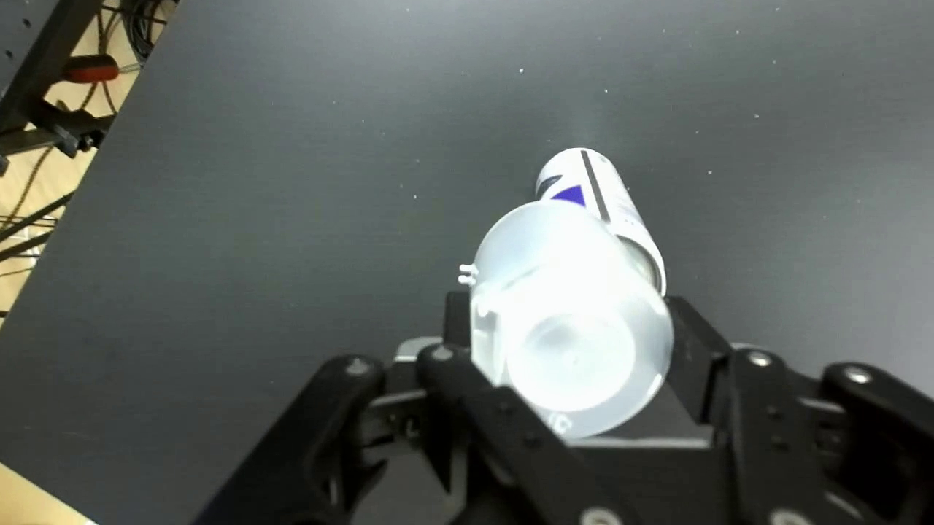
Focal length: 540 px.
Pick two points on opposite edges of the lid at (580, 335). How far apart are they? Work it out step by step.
Real span ≈ 7.7 cm
Endpoints: (484, 239), (647, 402)
Span in the image = √((647 - 484)² + (402 - 239)²) = 231 px
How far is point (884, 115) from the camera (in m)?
0.35
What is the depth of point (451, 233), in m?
0.42
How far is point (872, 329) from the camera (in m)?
0.41
